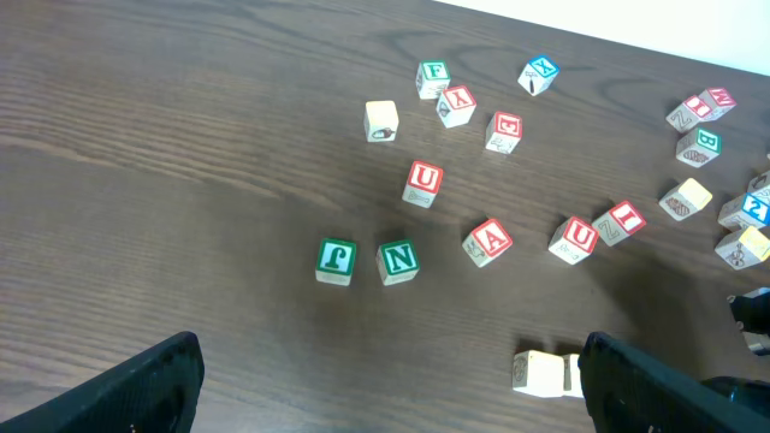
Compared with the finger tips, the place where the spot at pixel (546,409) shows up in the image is lower.
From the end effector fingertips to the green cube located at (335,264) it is 0.24 m.
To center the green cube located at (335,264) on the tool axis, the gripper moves 0.04 m left and 0.11 m down.
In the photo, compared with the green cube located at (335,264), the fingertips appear lower.
